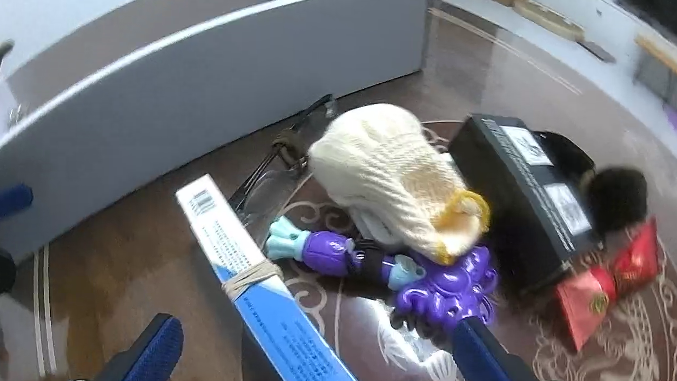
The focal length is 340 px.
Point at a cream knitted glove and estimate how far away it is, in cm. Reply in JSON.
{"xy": [396, 181], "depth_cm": 15.0}
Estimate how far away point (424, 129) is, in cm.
24.6
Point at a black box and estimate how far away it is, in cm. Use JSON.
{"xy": [525, 186], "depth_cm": 14.9}
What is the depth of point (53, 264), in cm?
20.0
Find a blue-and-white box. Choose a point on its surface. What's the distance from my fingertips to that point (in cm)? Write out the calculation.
Where the fingertips would meet: pixel (317, 316), depth ≈ 12.9 cm
Blue-and-white box: pixel (268, 295), depth ≈ 13.5 cm
Ahead = object depth - fingertip depth = 13.5 - 12.9 = 0.6 cm
Right of the fingertips ≈ -2.0 cm
Down from the fingertips ≈ -0.7 cm
Distance = √(ahead² + right² + down²) = √(0.6² + (-2.0)² + (-0.7)²) = 2.2 cm
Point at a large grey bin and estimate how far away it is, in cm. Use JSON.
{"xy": [211, 68], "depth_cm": 18.5}
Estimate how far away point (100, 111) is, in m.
0.161
